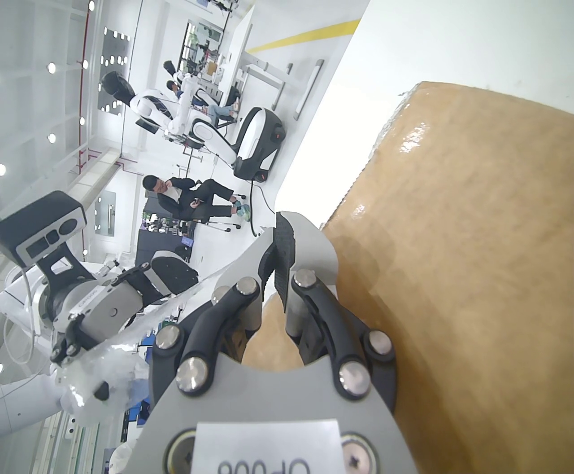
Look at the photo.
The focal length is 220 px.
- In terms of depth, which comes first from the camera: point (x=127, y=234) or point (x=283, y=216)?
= point (x=283, y=216)
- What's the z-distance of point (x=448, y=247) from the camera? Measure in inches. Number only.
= 2.5
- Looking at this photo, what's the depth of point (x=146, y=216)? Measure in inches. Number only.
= 192.4
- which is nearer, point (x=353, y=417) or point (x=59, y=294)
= point (x=353, y=417)
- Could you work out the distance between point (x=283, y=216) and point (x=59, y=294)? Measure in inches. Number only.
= 10.6
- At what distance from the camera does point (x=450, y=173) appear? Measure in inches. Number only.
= 2.5
